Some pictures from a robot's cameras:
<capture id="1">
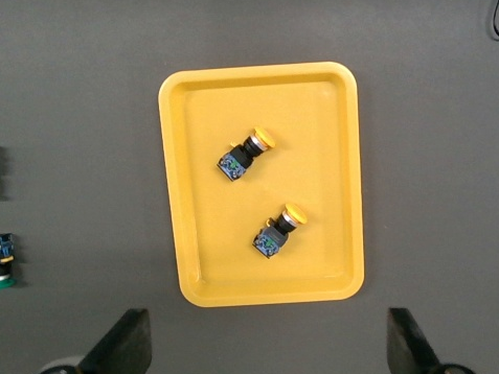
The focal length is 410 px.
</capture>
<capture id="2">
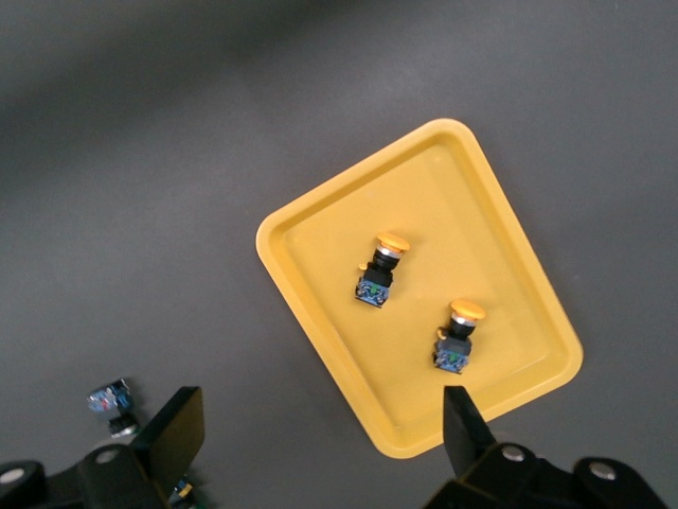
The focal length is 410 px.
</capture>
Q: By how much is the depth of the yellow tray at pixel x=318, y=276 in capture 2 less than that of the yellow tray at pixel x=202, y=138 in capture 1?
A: 0.087 m
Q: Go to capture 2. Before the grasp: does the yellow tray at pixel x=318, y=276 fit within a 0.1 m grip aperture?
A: no
